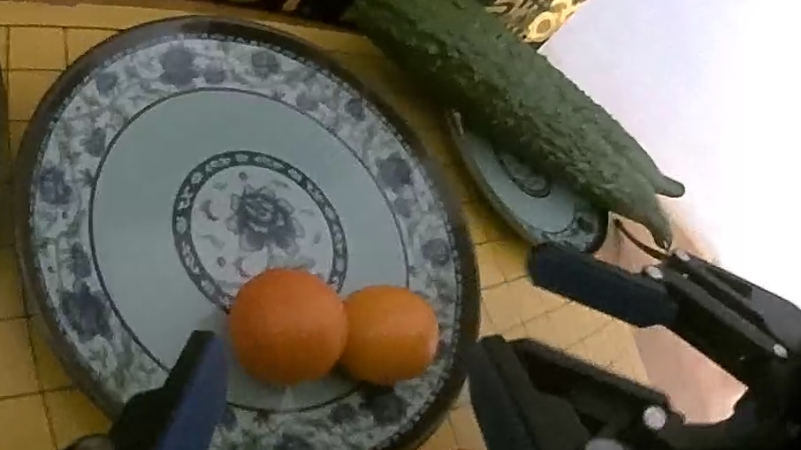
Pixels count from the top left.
Q1. Depth check: which is nearer the camera, the orange at (286, 318) or the blue patterned plate at (198, 155)?
A1. orange

Q2. will need to grip the orange at (286, 318), how wide is it
[centimeters]
A2. 3.4

Q3. Find the distance between the orange at (286, 318) and the blue patterned plate at (198, 155). [centimeters]
A3. 7.4

